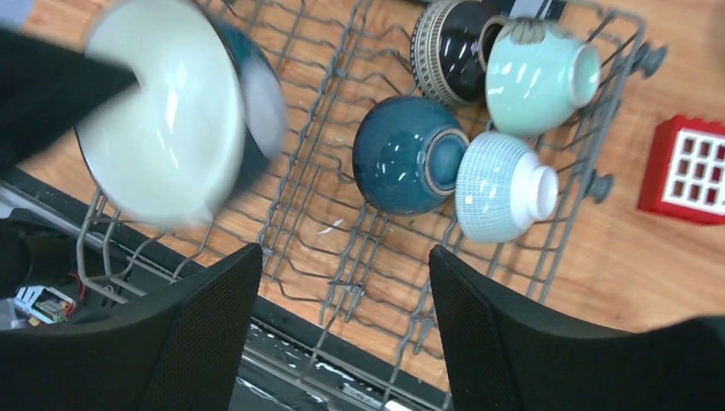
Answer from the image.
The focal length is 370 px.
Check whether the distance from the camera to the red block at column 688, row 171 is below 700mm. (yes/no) yes
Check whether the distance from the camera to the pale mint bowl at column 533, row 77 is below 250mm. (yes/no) no
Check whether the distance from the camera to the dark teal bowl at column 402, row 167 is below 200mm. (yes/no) no
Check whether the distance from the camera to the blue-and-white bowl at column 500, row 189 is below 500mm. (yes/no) yes
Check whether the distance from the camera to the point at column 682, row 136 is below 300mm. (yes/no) no
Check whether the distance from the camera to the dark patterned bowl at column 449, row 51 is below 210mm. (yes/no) no
